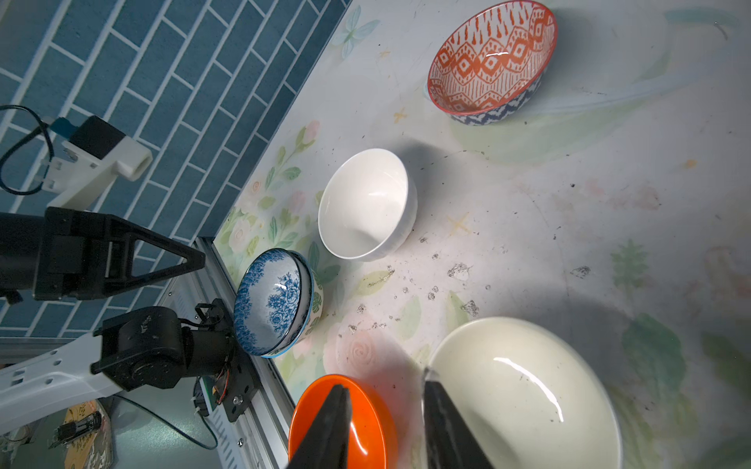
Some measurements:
### How far in front of the end effector tip, along its axis, is the blue floral bowl @ (270, 295) (centimetres)?
About 22.8 centimetres.

### Determine if the blue floral bowl @ (270, 295) is positioned left of the end effector. Return a boolean.
True

### How far would the fingers have to move in a straight line to touch the cream bowl @ (369, 201) (centimetres)?
About 25.7 centimetres.

### What forward distance along the gripper's axis separates the fingertips from the glossy orange bowl @ (374, 446) (centimetres)?
About 8.4 centimetres.

### What is the vertical displacement of the glossy orange bowl @ (374, 446) from the gripper axis in the gripper's own frame (centimetres)?
Down by 19.3 centimetres.

